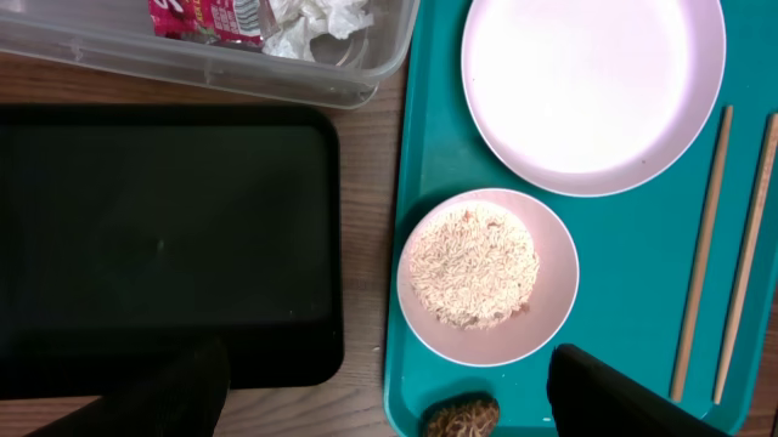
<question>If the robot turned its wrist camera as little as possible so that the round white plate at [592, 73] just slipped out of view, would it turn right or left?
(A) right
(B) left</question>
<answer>(B)</answer>
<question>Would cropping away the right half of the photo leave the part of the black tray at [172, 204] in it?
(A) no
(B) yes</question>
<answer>(B)</answer>
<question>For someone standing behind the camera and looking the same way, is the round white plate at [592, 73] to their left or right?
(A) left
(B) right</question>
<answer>(B)</answer>
